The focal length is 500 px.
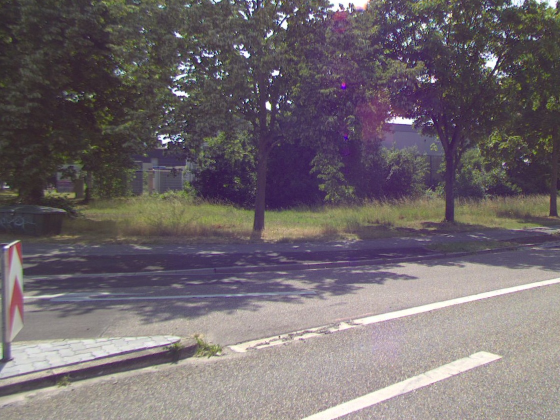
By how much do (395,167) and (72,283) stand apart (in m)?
35.6

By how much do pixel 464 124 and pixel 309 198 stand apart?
51.7 feet

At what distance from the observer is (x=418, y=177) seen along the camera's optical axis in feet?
146

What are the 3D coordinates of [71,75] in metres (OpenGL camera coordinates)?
(-7.64, 4.84, -19.48)

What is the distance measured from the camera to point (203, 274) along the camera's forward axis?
10.3 meters

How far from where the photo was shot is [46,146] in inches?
675

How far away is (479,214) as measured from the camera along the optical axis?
27854 mm

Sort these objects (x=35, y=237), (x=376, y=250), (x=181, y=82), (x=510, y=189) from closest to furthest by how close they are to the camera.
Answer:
(x=376, y=250) → (x=35, y=237) → (x=181, y=82) → (x=510, y=189)

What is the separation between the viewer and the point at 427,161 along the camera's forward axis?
167ft

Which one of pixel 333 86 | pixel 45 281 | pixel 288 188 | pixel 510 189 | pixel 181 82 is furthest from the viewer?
pixel 510 189

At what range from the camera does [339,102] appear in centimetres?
1630

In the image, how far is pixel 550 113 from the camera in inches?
971

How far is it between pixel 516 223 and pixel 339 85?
12.8 meters

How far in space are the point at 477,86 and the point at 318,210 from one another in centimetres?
1148

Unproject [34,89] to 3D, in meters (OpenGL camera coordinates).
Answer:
(-7.64, 3.66, -16.68)

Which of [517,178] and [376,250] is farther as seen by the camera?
[517,178]

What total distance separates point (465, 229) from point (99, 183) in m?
28.3

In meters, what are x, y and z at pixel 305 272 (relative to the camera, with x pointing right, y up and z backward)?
(0.55, -1.23, -10.31)

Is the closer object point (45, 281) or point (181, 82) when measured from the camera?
point (45, 281)

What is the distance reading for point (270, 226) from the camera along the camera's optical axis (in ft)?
63.6

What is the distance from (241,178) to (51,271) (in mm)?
25585

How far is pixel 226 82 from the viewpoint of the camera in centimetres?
1336

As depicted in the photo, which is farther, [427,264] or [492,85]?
[492,85]
